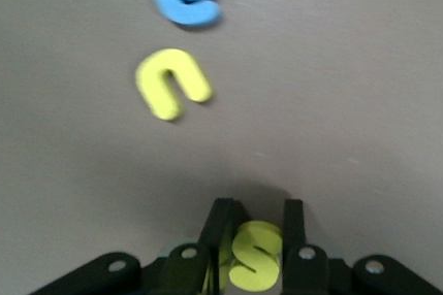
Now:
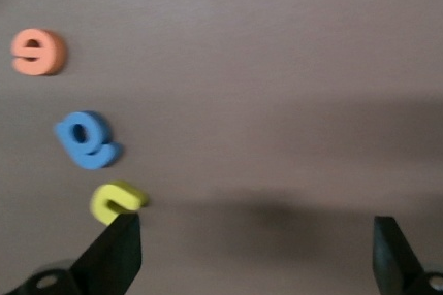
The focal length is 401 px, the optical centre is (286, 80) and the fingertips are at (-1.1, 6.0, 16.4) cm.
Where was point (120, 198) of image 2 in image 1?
[186, 77]
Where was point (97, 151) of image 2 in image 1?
[195, 2]
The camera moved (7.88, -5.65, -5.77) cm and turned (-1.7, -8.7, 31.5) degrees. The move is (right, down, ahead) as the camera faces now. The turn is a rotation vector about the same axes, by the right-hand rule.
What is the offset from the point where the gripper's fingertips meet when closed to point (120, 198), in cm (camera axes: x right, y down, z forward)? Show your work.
In image 1: (186, 77)
Lens distortion: small
Corrected for the turn = (186, 77) rotated by (1.7, 8.7, -31.5) degrees = (256, 101)
Disparity in x = 256 - 120 = 136 px
Pixels from centre = 256 - 286 = -30 px
Depth = (focal length * move right - pixels from centre * move ahead) / disparity = (401 * 7.88 - (-30) * (-5.77)) / 136 = (3159.88 - 173.1) / 136 = 2986.78 / 136 = 22.0 cm
Right of the camera: about -9.2 cm
Down from the camera: about 6.6 cm
From the fingertips = (right, down, depth) - fingertips = (-9.2, 6.6, 22.0) - (-1.1, 6.0, 16.4) = (-8.1, 0.6, 5.6) cm
Between the fingers? no
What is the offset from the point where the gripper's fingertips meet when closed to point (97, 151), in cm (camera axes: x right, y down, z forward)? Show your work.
In image 1: (195, 2)
Lens distortion: small
Corrected for the turn = (195, 2) rotated by (1.7, 8.7, -31.5) degrees = (225, 34)
Disparity in x = 225 - 97 = 128 px
Pixels from centre = 225 - 286 = -61 px
Depth = (focal length * move right - pixels from centre * move ahead) / disparity = (401 * 7.88 - (-61) * (-5.77)) / 128 = (3159.88 - 351.97) / 128 = 2807.91 / 128 = 21.9 cm
Right of the camera = (x - centre x) * depth / focal length = (97 - 286) * 21.9 / 401 = -10.3 cm
Down from the camera = (y - centre y) * depth / focal length = (151 - 80) * 21.9 / 401 = 3.9 cm
From the fingertips = (right, down, depth) - fingertips = (-10.3, 3.9, 21.9) - (-1.1, 6.0, 16.4) = (-9.2, -2.1, 5.5) cm
Between the fingers? no
